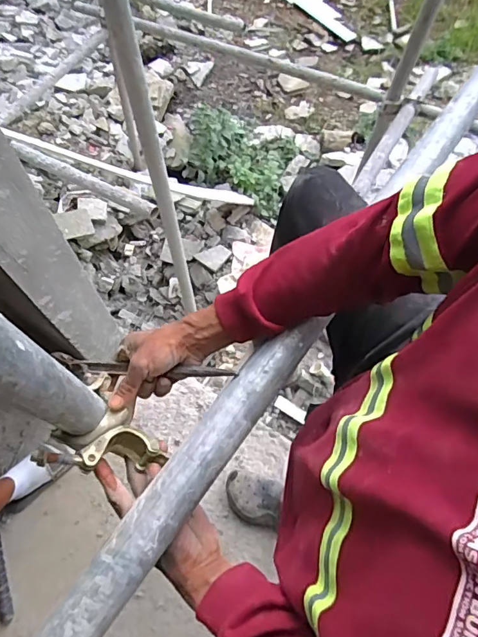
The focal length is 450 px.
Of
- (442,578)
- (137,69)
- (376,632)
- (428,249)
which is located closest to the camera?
(442,578)

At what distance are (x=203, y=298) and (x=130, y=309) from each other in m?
0.463

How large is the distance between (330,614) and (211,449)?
17.3 cm

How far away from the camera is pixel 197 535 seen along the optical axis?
509 mm

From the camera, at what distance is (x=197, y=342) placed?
1.701 feet

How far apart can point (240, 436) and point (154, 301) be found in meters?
2.456

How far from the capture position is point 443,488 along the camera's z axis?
0.244 m

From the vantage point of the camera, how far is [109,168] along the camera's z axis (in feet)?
6.480

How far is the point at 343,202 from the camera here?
635 mm

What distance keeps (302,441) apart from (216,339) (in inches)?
6.30

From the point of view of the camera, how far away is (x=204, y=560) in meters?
0.496

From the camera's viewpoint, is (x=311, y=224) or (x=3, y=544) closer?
(x=311, y=224)

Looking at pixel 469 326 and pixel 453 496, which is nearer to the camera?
pixel 453 496

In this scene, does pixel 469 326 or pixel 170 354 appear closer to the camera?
pixel 469 326

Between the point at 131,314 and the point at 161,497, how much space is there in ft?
7.875

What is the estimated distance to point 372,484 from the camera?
0.307 meters

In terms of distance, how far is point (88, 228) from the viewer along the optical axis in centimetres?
260.9

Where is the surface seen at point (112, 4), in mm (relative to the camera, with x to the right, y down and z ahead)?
(-225, -561, 708)

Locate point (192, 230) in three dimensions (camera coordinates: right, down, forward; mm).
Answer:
(-311, -590, 2890)

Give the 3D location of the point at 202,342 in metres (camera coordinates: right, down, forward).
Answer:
(-0.043, 0.023, 0.518)

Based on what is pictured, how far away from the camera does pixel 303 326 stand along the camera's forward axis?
530 mm

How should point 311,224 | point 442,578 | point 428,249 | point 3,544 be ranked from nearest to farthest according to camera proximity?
point 442,578
point 428,249
point 311,224
point 3,544

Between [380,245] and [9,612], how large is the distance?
1.319 metres
